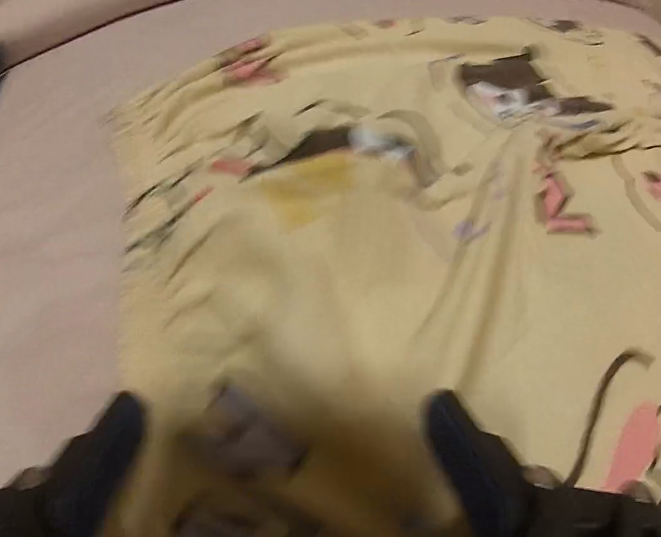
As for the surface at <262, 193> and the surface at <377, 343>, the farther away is the surface at <262, 193>.
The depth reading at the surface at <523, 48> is 273mm.
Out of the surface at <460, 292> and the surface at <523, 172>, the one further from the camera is the surface at <523, 172>.
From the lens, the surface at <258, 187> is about 153mm away.
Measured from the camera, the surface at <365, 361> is 116mm away.
